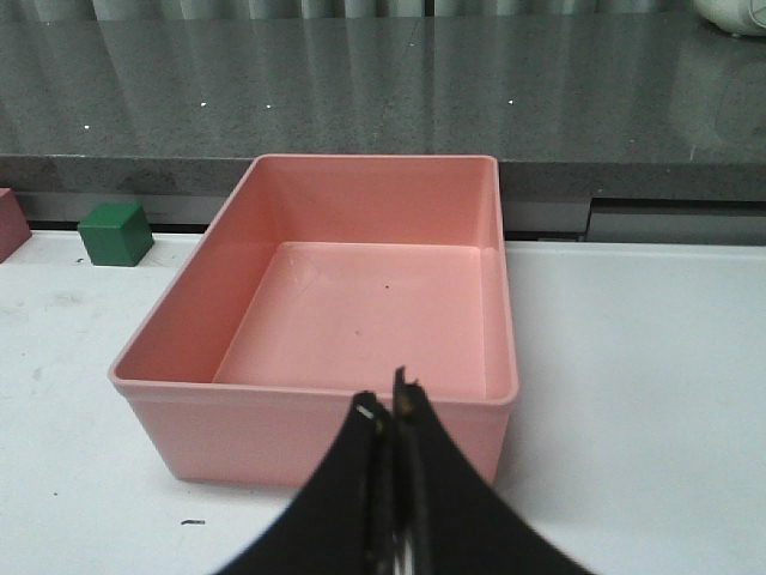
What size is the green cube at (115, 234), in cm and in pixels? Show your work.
True size ≈ 6.5 cm
Edges: (115, 204), (115, 265)
Size in pixels = 265 − 204 = 61 px
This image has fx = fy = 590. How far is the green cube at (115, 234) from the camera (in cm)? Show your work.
Distance = focal length × true size / size in pixels = 590 × 6.5 / 61 = 62.9 cm
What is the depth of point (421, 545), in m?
0.067
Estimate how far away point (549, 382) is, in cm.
47.4
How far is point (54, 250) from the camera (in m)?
0.664
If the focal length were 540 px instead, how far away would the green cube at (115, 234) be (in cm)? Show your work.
Distance = focal length × true size / size in pixels = 540 × 6.5 / 61 = 57.5 cm
